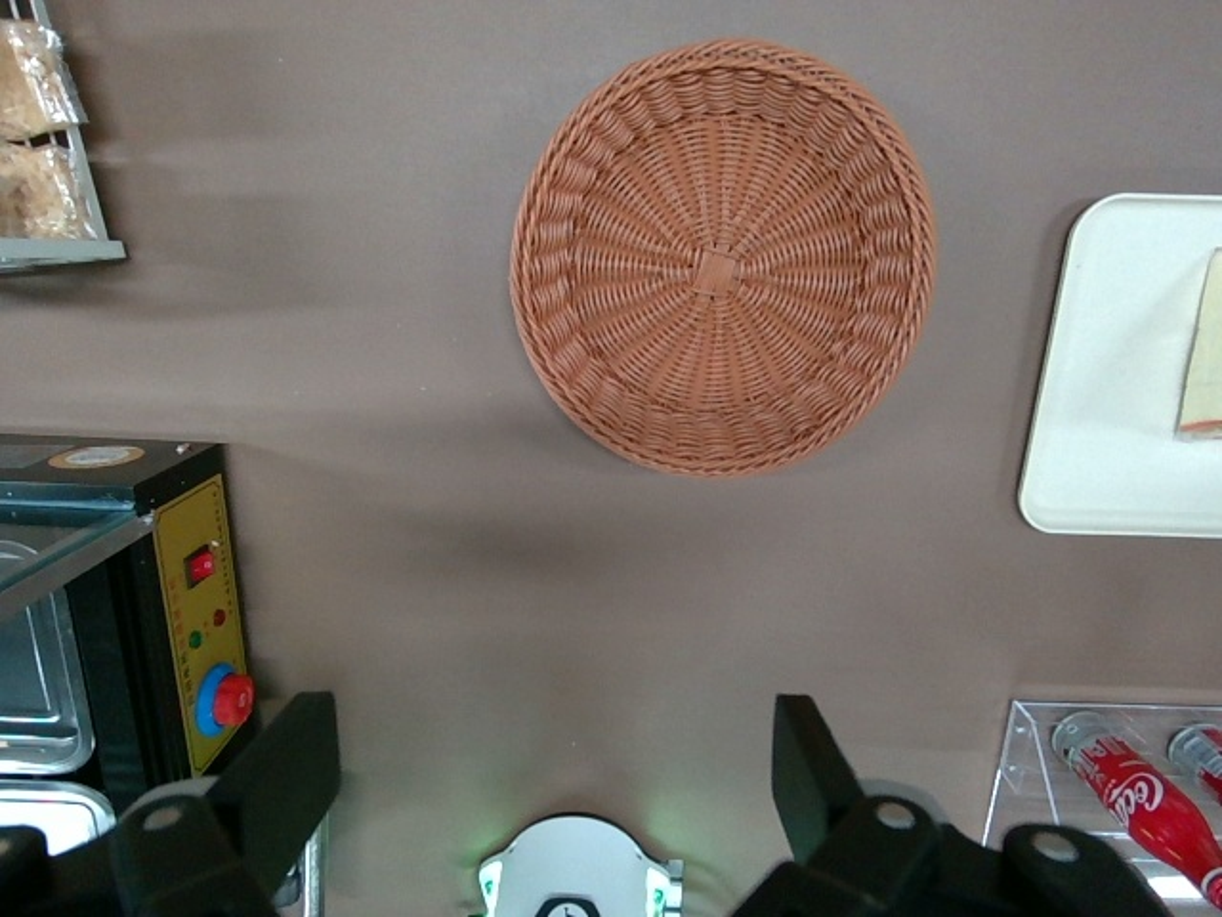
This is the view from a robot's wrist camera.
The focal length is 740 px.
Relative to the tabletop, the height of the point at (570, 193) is 0.029 m.
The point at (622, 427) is 0.040 m above the tabletop.
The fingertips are 0.447 m off the tabletop.
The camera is 0.587 m above the tabletop.
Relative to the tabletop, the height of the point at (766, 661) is 0.000 m.
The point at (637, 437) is 0.042 m above the tabletop.
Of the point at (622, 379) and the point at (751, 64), the point at (622, 379) is lower.
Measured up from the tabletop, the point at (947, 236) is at 0.000 m.
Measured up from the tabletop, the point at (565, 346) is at 0.029 m.
